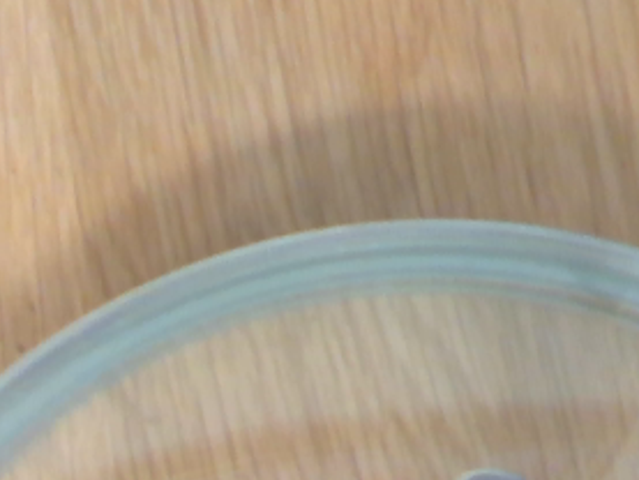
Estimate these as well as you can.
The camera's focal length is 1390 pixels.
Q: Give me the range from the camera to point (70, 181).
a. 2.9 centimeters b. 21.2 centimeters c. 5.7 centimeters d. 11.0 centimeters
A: b
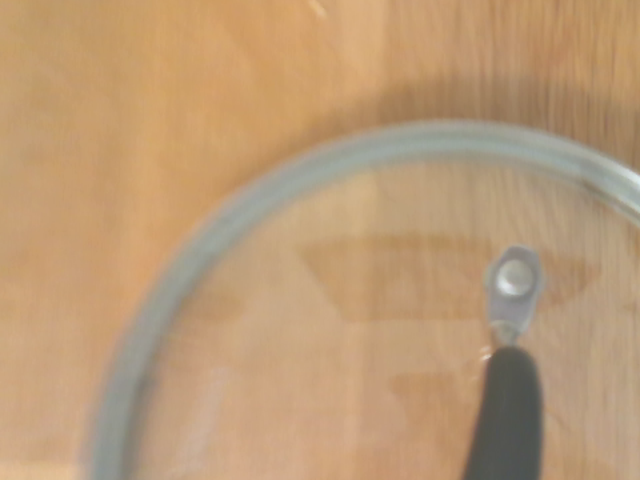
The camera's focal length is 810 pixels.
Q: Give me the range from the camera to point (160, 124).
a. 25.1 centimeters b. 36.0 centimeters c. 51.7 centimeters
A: a
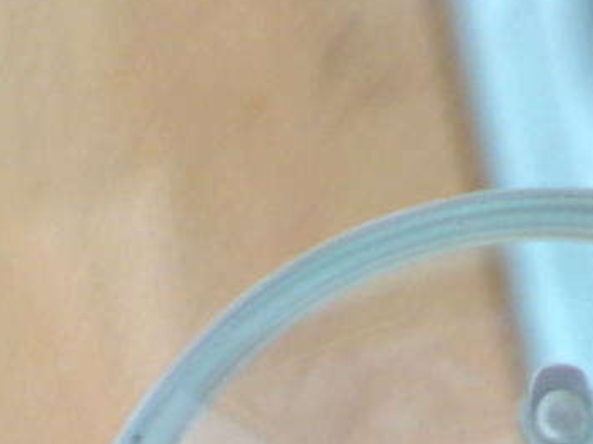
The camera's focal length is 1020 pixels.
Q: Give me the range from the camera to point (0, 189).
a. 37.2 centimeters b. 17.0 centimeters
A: a
